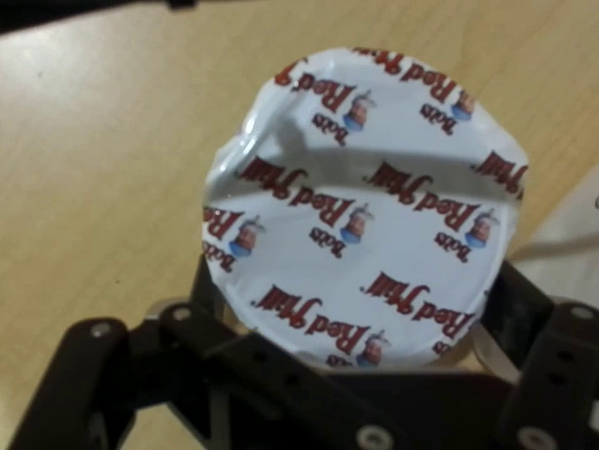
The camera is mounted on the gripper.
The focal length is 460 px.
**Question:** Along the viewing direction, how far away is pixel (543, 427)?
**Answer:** 7.5 cm

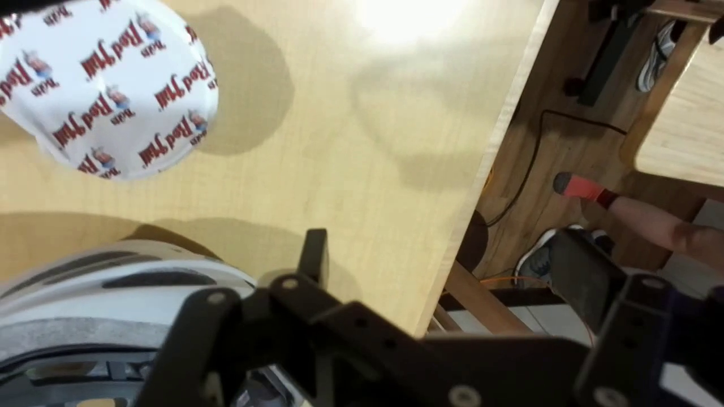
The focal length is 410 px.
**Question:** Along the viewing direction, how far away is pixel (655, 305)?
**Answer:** 10.6 cm

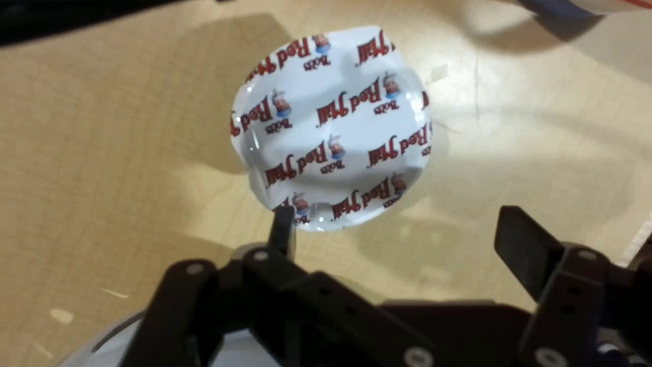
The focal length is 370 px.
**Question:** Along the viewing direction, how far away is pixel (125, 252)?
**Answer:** 27.1 cm

